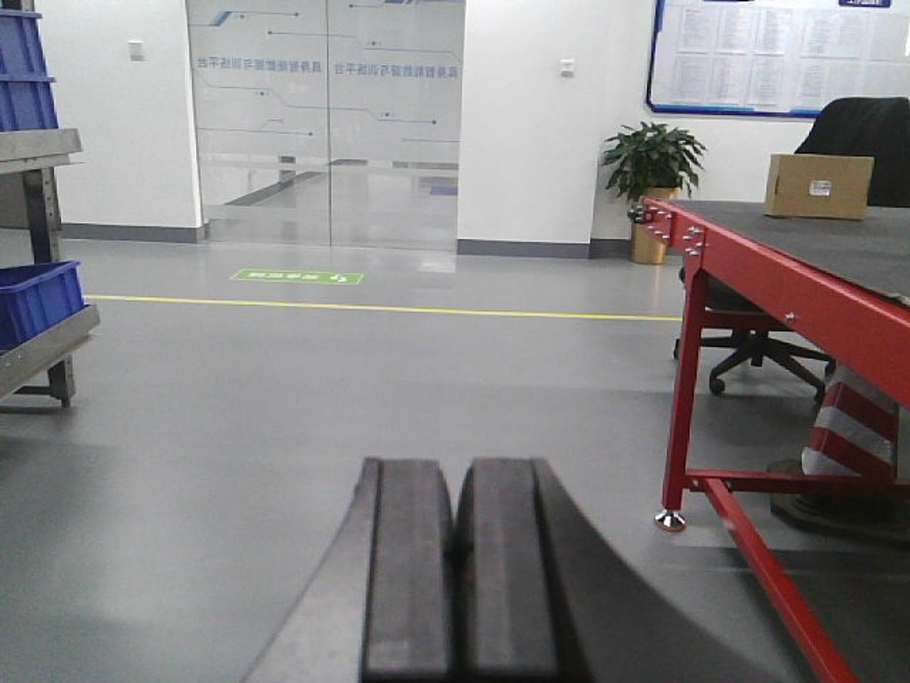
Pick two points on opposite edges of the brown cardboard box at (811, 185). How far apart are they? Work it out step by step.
Actual size: about 24.1 cm
Edge pixels: (769, 184), (868, 188)
Size in pixels = sqrt((868 - 769)^2 + (188 - 184)^2) = 99 px
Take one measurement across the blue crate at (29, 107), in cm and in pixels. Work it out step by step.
Actual size: about 13.9 cm
Edge pixels: (29, 77), (29, 128)
Size in pixels = 128 - 77 = 51 px
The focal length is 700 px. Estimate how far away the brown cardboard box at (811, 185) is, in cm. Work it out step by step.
Depth = focal length * actual size / size in pixels = 700 * 24.1 / 99 = 170.4 cm
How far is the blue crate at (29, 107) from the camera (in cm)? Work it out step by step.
Depth = focal length * actual size / size in pixels = 700 * 13.9 / 51 = 190.8 cm
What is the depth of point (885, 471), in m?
1.808
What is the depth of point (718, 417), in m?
2.474
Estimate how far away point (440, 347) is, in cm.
305.7
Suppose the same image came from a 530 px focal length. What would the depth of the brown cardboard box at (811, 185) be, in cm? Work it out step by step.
Depth = focal length * actual size / size in pixels = 530 * 24.1 / 99 = 129.0 cm
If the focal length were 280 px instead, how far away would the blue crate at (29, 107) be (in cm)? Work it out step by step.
Depth = focal length * actual size / size in pixels = 280 * 13.9 / 51 = 76.3 cm
